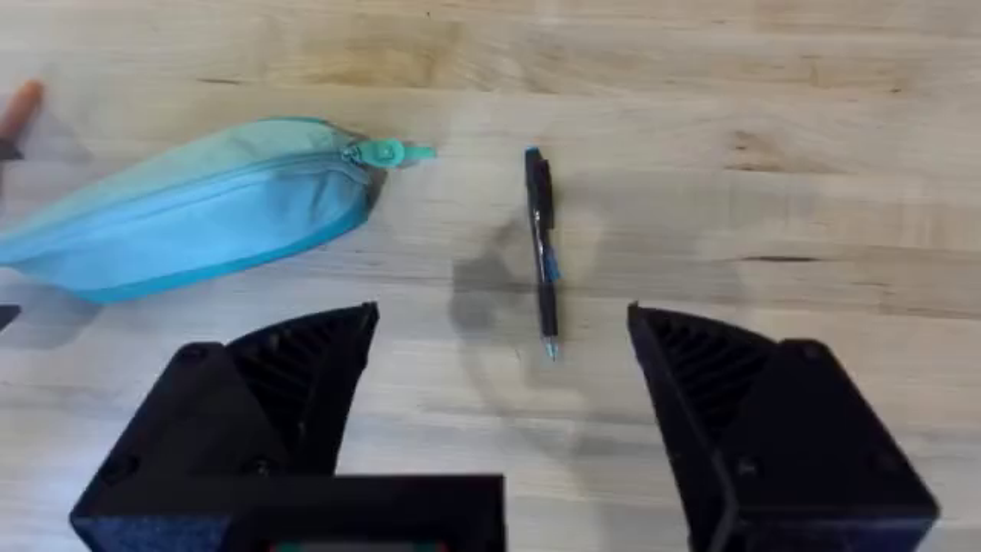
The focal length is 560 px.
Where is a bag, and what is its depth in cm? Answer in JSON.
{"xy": [201, 207], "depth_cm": 31.4}
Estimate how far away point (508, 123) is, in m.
0.39
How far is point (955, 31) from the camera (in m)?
0.36
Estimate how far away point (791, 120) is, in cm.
37.4
